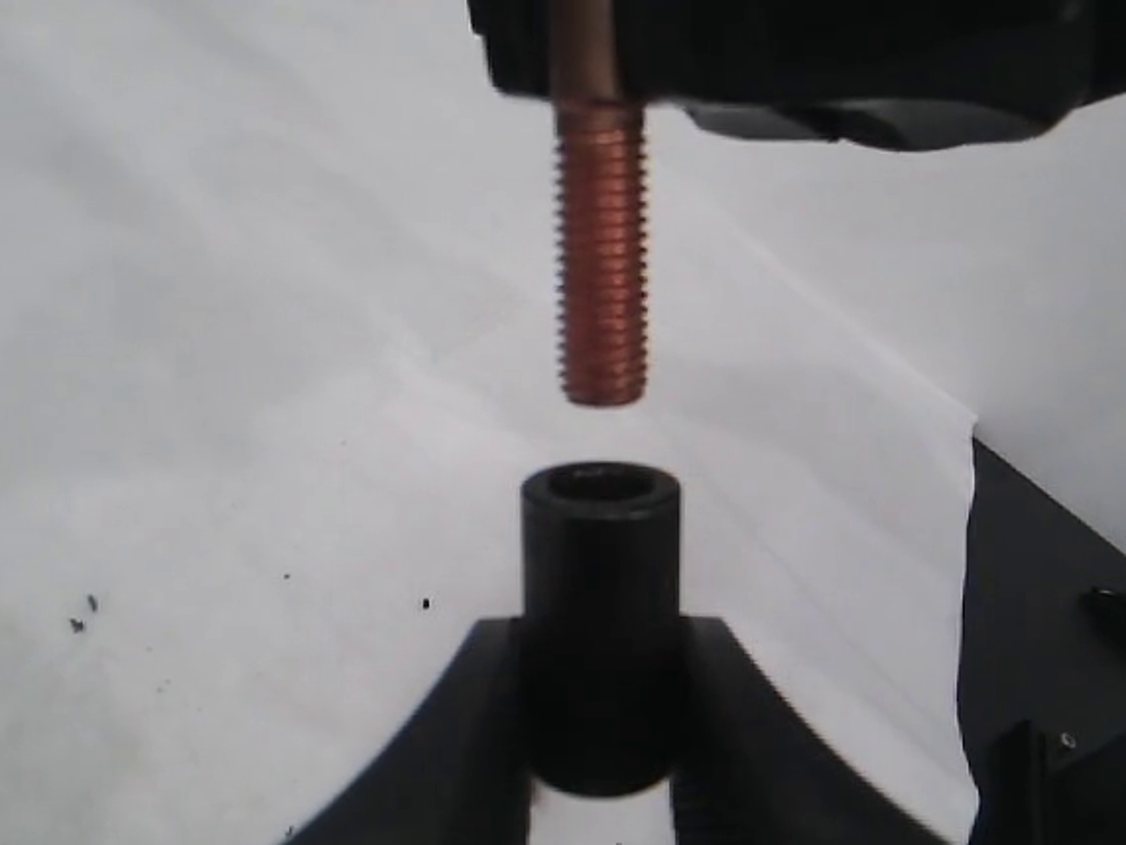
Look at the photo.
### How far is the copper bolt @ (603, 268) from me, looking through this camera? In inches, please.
around 4.0 inches

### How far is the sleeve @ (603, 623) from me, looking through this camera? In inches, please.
around 4.1 inches

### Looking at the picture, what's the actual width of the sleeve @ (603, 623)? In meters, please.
around 0.018 meters

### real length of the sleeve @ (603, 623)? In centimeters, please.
around 3.8 centimeters

